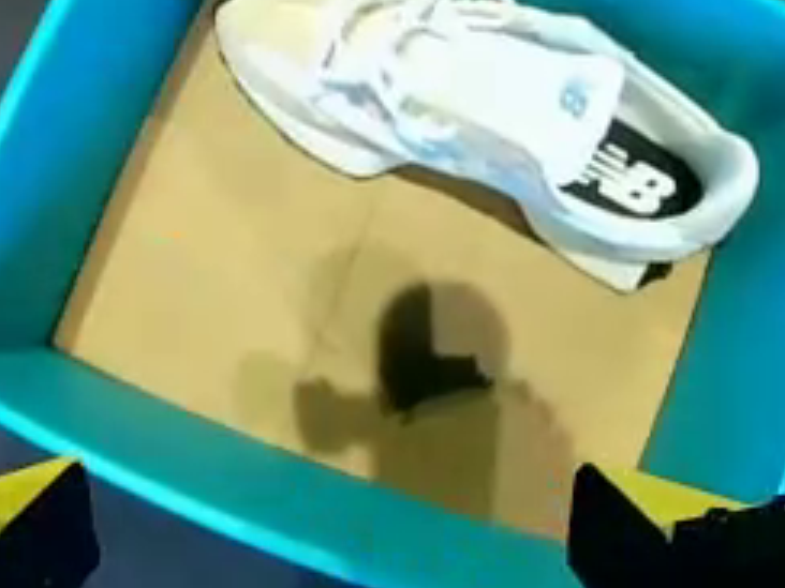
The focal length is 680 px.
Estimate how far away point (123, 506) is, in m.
0.364
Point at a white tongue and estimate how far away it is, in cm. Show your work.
Position in the image: (551, 101)
Endpoints: (416, 38), (603, 132)
Size in pixels = sqrt((603 - 416)**2 + (132 - 38)**2) = 209 px
Physical size ~ 9.2 cm
Depth = focal length * physical size / size in pixels = 680 * 9.2 / 209 = 29.9 cm
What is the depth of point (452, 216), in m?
0.384
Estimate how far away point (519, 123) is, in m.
0.279
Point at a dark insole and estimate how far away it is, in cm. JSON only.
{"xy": [635, 181], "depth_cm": 33.7}
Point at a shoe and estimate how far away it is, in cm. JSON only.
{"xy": [378, 69], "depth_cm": 29.2}
